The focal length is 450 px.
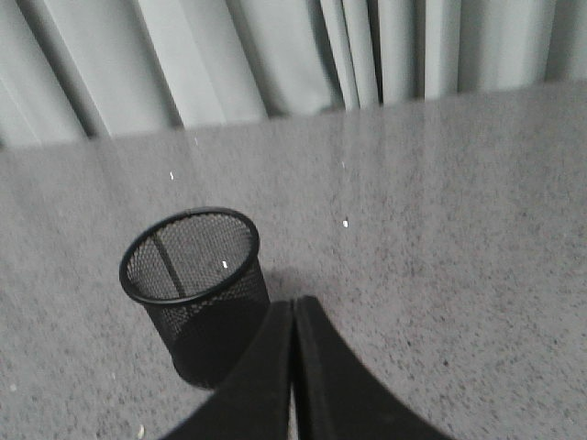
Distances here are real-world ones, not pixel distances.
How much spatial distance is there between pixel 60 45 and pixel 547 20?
2.132 feet

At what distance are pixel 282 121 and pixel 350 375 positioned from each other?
23.05 inches

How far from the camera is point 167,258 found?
0.328 metres

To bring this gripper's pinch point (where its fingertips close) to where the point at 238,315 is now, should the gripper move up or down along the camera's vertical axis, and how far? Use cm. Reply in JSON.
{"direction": "down", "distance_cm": 3.5}

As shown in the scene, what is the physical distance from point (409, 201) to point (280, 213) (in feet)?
0.431

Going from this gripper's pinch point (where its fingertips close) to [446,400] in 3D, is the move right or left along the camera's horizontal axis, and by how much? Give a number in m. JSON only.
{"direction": "right", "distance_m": 0.092}

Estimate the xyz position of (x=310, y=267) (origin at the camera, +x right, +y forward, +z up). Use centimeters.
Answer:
(1.2, 39.6, -5.0)

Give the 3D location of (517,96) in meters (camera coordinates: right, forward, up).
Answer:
(0.287, 0.589, 0.148)

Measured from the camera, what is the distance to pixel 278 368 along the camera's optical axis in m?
0.080

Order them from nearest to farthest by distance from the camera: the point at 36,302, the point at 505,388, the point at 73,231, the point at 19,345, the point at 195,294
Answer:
the point at 195,294
the point at 505,388
the point at 19,345
the point at 36,302
the point at 73,231

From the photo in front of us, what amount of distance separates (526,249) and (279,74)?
0.423m

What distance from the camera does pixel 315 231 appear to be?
0.433m

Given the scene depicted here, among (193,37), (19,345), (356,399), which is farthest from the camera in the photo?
(193,37)

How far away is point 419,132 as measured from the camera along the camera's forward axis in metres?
0.556

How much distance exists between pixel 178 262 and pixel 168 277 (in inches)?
0.50

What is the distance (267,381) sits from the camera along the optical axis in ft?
0.247

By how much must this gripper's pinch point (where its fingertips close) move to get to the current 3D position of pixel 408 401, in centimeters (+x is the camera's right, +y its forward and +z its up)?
(7.0, 16.8, -8.9)

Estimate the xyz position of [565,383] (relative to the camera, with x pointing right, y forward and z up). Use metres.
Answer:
(0.165, 0.279, -0.107)

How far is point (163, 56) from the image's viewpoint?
0.613 metres

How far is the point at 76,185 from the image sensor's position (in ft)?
1.902

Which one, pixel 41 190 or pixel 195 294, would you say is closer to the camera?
pixel 195 294

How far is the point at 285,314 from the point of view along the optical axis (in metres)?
0.101

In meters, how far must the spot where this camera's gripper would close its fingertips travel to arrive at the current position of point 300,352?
0.030

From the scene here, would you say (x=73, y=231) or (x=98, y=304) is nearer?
(x=98, y=304)

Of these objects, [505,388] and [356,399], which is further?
[505,388]

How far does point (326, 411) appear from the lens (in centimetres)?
6.6

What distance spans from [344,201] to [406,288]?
5.25 inches
